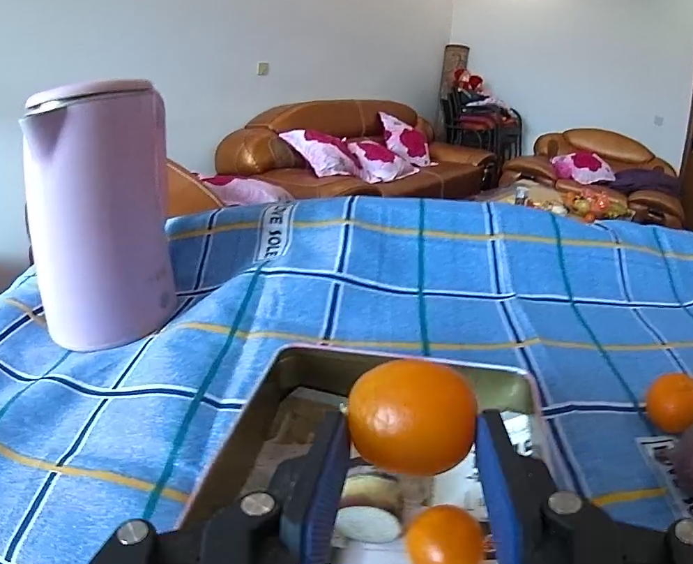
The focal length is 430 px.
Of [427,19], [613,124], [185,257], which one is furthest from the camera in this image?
[427,19]

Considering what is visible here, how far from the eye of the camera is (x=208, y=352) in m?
0.306

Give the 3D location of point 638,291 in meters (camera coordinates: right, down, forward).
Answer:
(0.320, 0.005, 0.391)

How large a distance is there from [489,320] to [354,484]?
8.79 inches

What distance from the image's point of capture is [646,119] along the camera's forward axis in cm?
308.0

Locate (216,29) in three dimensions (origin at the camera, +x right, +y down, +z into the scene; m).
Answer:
(-0.820, -1.490, 2.136)

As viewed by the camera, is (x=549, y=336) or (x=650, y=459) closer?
(x=650, y=459)

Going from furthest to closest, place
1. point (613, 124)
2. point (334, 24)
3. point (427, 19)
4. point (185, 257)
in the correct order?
point (427, 19) → point (613, 124) → point (334, 24) → point (185, 257)

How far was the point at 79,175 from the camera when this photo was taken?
0.269 m

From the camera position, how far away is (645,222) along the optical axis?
2.442 meters

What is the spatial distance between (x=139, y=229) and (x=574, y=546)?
355mm

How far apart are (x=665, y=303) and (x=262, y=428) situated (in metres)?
0.433

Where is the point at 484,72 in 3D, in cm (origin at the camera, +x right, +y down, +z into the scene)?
(135.8, -222.5, 391.1)

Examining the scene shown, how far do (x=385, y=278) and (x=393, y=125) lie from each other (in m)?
2.895

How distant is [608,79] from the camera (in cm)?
318.5

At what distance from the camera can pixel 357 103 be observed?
9.751 ft

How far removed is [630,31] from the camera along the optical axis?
2881mm

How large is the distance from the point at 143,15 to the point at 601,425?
250.3 cm

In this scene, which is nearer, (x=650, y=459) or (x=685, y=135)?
(x=650, y=459)

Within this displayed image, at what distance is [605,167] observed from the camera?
2864 mm

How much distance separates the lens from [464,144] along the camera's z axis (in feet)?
12.363

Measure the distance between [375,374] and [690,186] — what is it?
14.407ft
